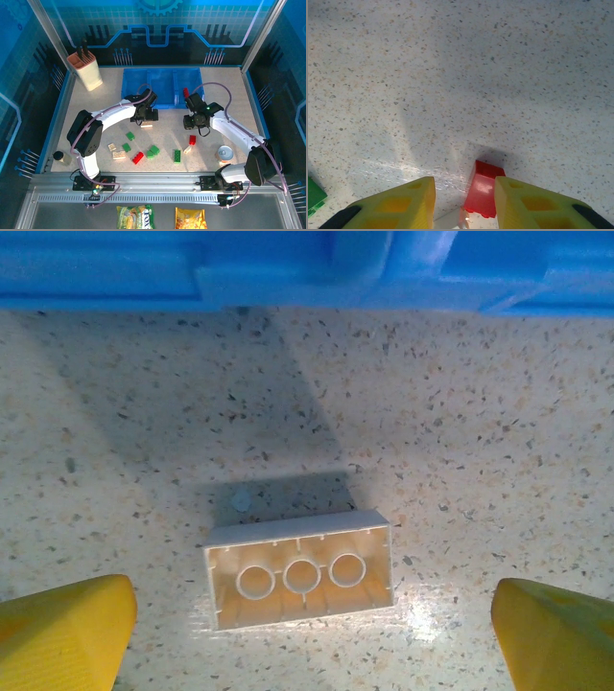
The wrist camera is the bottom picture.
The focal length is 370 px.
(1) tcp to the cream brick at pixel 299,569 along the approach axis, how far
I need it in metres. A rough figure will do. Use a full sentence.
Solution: Only counting the approach direction, the cream brick at pixel 299,569 is forward of the fingertip plane by 0.03 metres.
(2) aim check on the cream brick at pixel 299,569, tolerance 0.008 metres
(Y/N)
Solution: N
